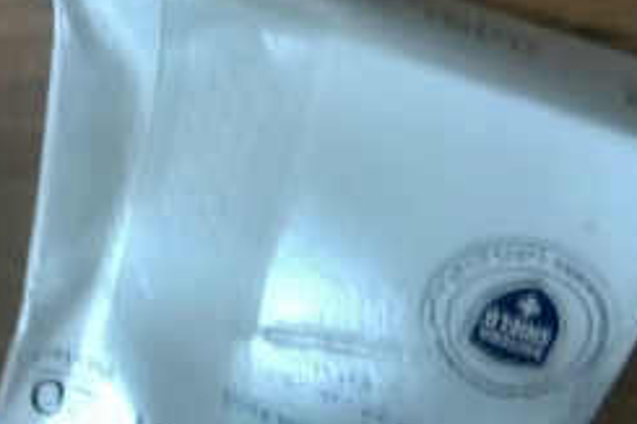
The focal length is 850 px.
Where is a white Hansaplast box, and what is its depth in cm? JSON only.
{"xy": [378, 185], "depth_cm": 9.9}
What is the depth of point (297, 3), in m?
0.095
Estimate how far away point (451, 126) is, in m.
0.094
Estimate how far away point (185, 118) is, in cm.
10.3
